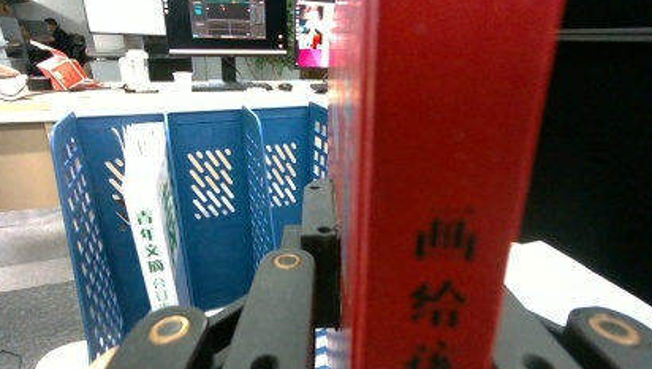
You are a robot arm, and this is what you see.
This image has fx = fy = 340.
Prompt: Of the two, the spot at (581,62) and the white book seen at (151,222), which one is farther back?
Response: The spot at (581,62)

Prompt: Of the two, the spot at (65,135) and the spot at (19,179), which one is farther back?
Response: The spot at (19,179)

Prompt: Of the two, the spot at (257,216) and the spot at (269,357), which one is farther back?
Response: The spot at (257,216)

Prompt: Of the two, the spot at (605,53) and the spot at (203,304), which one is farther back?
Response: The spot at (605,53)

